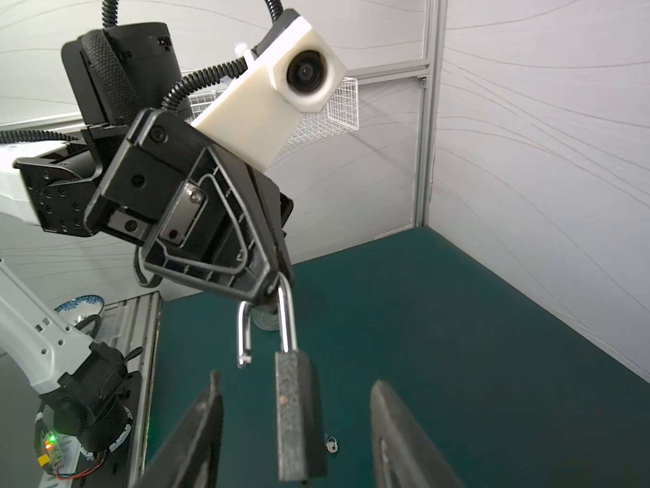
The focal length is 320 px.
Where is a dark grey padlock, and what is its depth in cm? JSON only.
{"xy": [300, 422], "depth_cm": 8.2}
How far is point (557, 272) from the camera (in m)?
0.574
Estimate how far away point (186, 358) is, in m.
0.589
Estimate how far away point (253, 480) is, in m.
0.412
